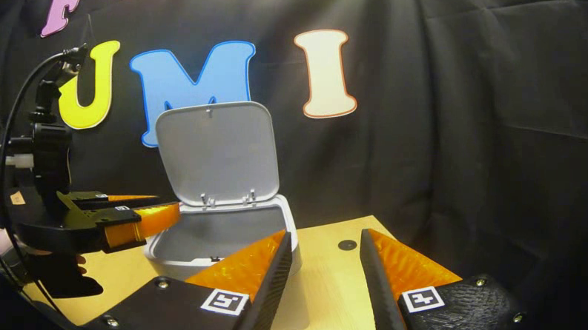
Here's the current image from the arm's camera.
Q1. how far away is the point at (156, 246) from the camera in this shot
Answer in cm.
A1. 27.4 cm

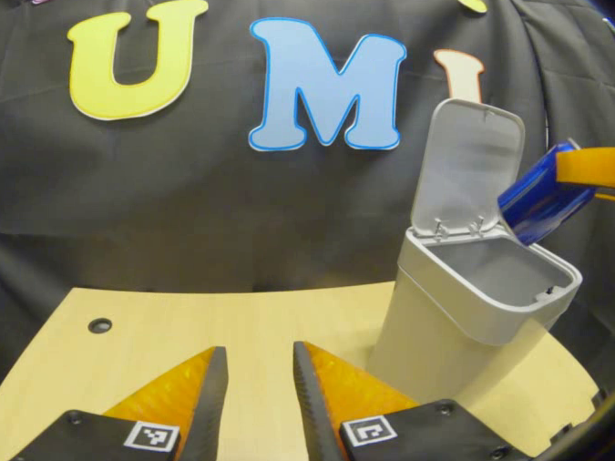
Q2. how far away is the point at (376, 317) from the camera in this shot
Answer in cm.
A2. 66.0 cm

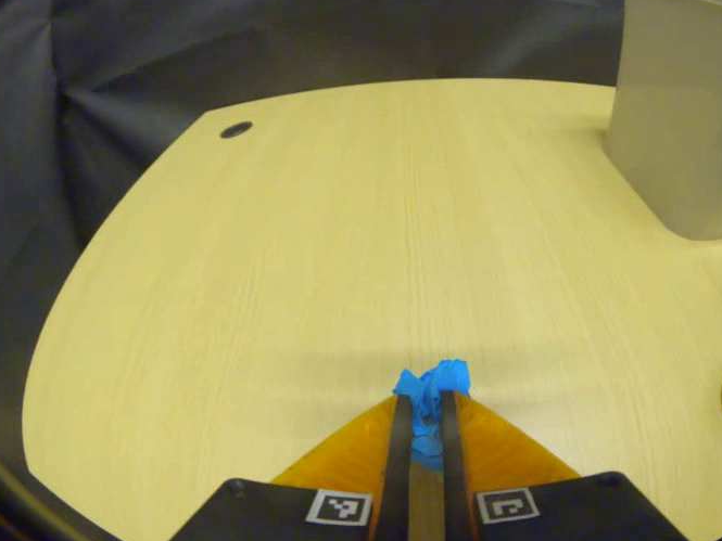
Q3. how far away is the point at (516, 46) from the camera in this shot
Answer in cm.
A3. 48.4 cm

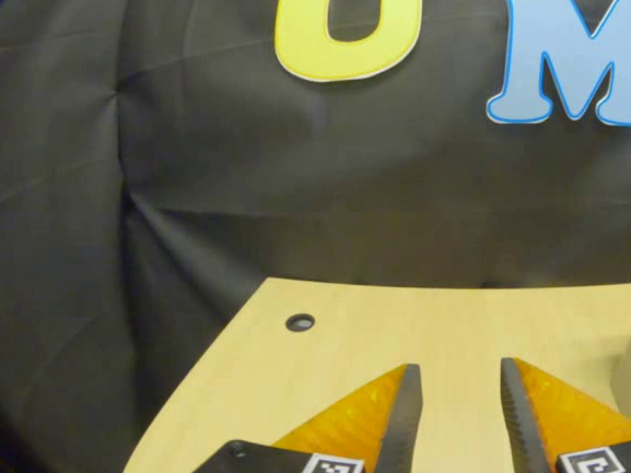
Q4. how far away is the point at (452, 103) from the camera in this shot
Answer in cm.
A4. 51.7 cm

